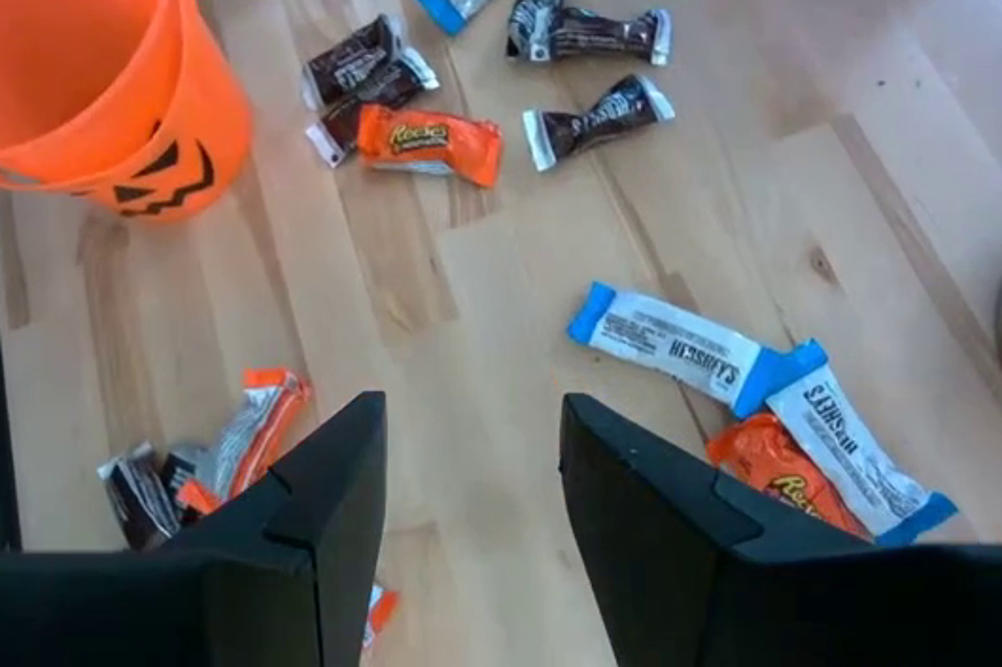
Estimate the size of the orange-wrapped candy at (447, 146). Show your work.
Actual size ≈ 7.8 cm
Endpoints: (359, 131), (499, 156)
Size in pixels = √((499 − 359)² + (156 − 131)²) = 142 px
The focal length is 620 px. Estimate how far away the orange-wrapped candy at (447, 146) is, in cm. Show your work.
Distance from the camera = focal length × actual size / size in pixels = 620 × 7.8 / 142 = 34.1 cm
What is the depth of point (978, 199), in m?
0.283
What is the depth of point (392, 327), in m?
0.327
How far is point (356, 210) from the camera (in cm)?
34.9
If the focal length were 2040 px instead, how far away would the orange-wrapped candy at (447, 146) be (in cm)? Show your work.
Distance from the camera = focal length × actual size / size in pixels = 2040 × 7.8 / 142 = 112.1 cm
